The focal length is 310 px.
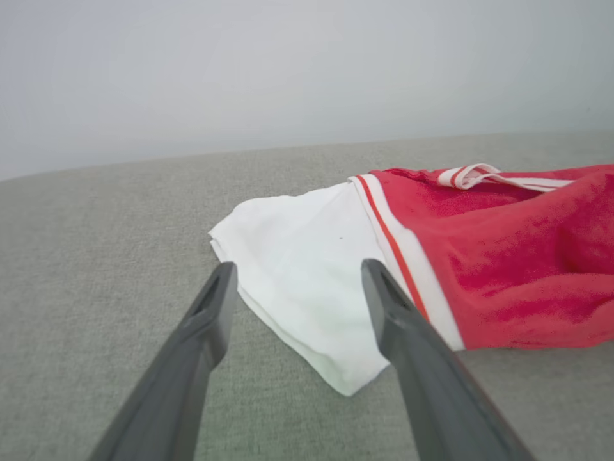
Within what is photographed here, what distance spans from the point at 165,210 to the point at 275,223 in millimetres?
100

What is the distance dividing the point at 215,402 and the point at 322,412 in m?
0.049

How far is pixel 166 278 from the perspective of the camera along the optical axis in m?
0.198

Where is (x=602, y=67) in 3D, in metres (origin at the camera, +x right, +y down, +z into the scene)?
(0.470, -0.259, 0.480)

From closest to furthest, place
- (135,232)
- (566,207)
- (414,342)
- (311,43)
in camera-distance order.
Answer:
(414,342)
(566,207)
(135,232)
(311,43)

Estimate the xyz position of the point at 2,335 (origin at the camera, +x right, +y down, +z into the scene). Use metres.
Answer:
(-0.175, 0.060, 0.173)

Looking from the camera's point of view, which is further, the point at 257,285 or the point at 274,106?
the point at 274,106

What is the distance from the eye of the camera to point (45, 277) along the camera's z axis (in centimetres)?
20.3

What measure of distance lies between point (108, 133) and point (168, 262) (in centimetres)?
33.2

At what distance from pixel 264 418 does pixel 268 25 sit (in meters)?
0.409

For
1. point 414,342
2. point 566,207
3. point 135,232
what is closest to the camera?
point 414,342

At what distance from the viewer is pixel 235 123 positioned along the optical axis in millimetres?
450

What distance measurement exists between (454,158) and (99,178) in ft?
1.112

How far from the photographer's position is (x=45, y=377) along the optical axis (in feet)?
0.508

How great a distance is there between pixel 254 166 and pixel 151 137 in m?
0.236

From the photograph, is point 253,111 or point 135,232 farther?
point 253,111

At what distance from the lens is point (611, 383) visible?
0.472 ft

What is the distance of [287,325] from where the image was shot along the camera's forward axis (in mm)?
167

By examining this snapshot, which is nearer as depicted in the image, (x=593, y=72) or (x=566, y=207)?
(x=566, y=207)

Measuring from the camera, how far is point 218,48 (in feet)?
1.255

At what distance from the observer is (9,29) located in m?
0.332

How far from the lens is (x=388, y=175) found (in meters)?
0.245

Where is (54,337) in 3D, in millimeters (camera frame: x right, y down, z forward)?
(-141, 60, 171)
